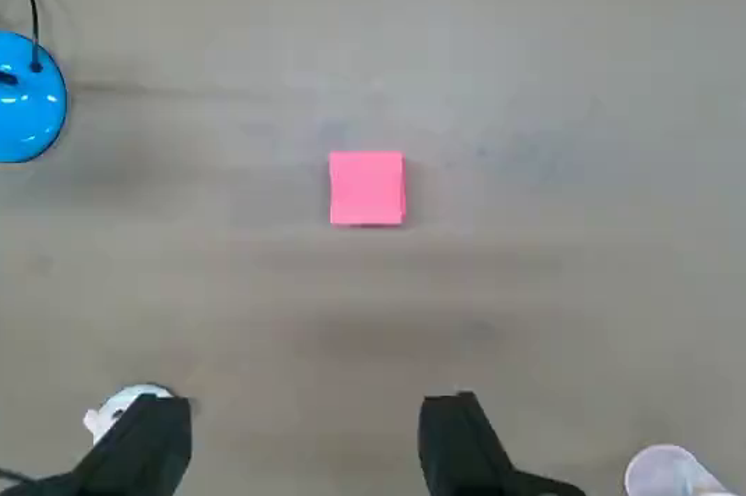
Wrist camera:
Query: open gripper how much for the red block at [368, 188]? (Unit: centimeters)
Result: 6.3 centimetres
